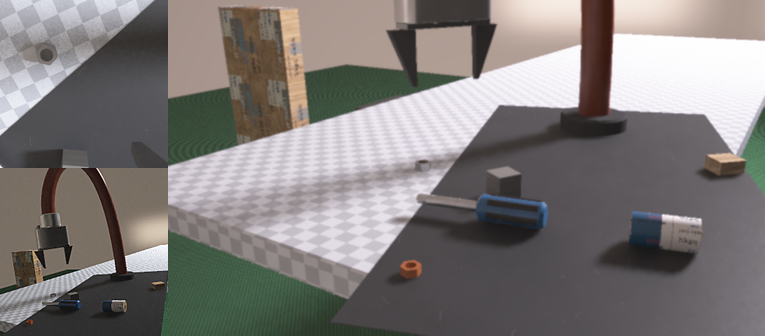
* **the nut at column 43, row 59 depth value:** 200 mm.
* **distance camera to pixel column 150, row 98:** 226 mm.
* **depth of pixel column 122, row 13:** 197 mm.
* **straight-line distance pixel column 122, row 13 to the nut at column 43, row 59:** 75 mm.
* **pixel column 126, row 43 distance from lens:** 205 mm.
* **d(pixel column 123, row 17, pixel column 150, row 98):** 78 mm.
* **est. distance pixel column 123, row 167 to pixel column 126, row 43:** 130 mm.
